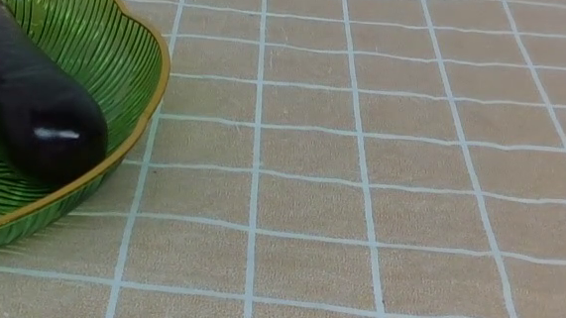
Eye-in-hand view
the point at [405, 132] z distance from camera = 437 millimetres
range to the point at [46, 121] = 335 millimetres
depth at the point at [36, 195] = 359 millimetres
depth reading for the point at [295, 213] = 375 millimetres
